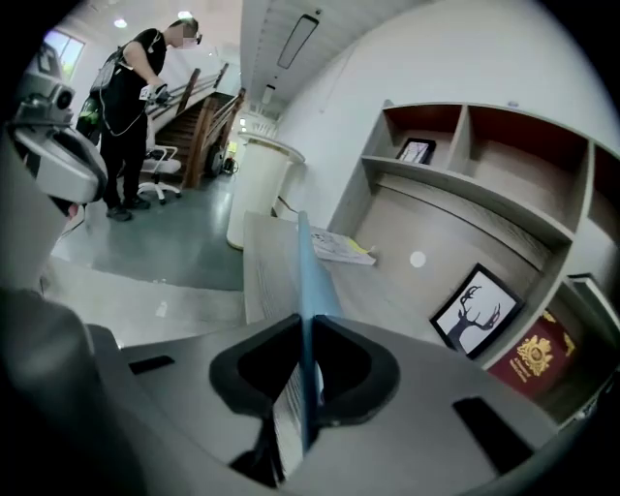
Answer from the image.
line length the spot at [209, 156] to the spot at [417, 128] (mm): 3585
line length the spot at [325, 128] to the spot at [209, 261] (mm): 1332
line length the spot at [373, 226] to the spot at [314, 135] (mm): 1186
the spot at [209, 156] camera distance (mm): 2454
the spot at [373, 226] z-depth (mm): 557
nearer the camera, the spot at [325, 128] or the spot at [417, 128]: spot at [417, 128]
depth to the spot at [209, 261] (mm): 793
